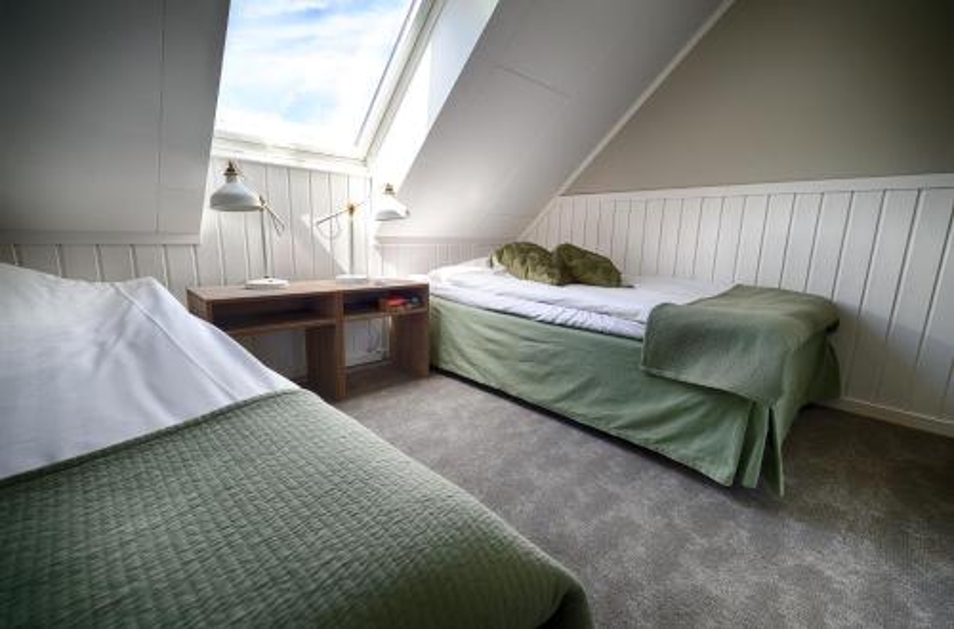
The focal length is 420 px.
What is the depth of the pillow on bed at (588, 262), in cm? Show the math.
Edge pixels: (554, 254), (623, 279)
Real size ≈ 42.4 cm
Apparent size = sqrt((623 - 554)^2 + (279 - 254)^2) = 73 px
Distance from the camera = focal length * real size / apparent size = 420 * 42.4 / 73 = 243.9 cm
